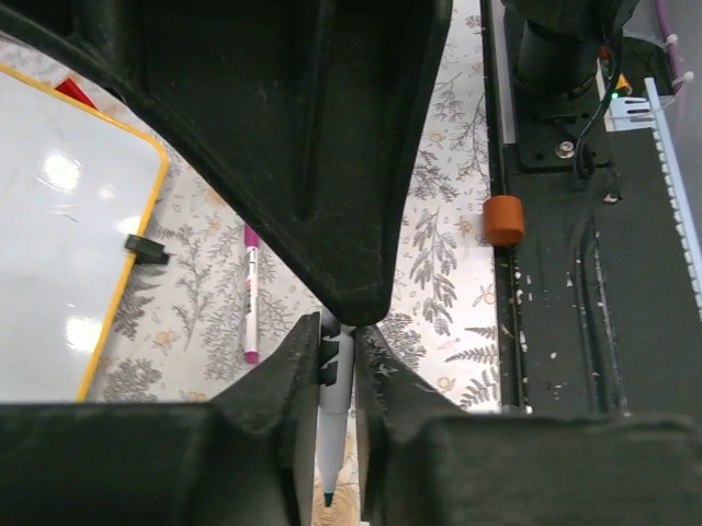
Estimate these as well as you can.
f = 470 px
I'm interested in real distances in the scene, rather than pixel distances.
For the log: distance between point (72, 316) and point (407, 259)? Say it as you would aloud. Twenty-seven centimetres
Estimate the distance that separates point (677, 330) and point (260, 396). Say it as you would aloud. Thirty-four centimetres
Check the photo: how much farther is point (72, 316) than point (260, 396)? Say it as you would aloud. Twenty-eight centimetres
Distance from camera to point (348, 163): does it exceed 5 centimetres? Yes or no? Yes
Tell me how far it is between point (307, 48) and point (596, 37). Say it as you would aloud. Thirty-two centimetres
